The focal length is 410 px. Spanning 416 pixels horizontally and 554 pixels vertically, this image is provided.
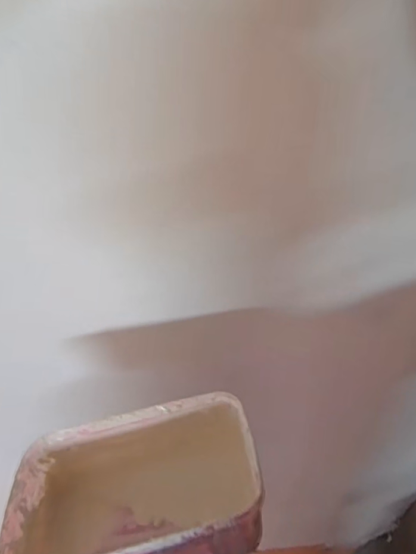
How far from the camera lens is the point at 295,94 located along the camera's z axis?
31.2 cm

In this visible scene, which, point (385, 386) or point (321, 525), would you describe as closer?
point (385, 386)

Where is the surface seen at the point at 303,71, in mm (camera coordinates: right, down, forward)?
(73, -157, 299)

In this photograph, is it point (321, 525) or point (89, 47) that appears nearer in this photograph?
point (89, 47)

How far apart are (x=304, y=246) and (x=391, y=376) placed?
0.33 metres

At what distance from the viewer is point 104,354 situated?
556 mm

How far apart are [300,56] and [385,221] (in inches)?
7.43

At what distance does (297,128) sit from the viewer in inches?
13.00

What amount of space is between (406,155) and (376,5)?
125mm

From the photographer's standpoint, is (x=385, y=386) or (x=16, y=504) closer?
(x=16, y=504)

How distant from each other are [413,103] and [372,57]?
50mm

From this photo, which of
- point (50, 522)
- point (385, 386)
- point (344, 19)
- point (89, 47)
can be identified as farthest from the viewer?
point (385, 386)

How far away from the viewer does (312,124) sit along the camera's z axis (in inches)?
12.83

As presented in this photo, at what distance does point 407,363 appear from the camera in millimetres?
582

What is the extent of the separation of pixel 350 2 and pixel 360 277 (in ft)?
0.93

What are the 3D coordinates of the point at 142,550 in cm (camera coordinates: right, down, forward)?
(-4.3, 18.3, 28.6)

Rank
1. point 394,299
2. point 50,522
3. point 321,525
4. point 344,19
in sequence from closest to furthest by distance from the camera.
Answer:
point 344,19 → point 50,522 → point 394,299 → point 321,525

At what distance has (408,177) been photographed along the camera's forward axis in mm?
360

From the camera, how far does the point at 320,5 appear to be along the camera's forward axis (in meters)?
0.27

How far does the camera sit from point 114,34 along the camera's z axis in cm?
29.7

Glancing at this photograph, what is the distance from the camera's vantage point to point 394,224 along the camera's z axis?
15.99 inches

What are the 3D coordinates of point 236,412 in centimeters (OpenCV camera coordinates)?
(2.6, 11.7, 36.0)

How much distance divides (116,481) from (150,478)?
0.097ft
